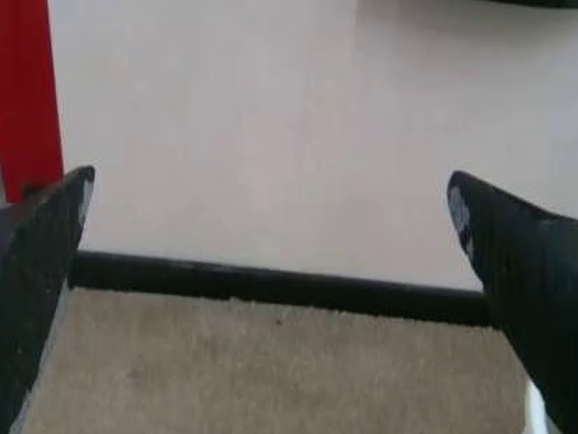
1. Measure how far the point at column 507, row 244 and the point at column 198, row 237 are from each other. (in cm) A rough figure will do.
62 centimetres.
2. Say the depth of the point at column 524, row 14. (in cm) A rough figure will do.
59 centimetres.
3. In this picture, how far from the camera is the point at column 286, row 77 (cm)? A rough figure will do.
59 centimetres.
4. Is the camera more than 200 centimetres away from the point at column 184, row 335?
No.
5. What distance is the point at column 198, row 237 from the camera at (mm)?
695 millimetres.
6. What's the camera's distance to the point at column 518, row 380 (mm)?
758 millimetres.
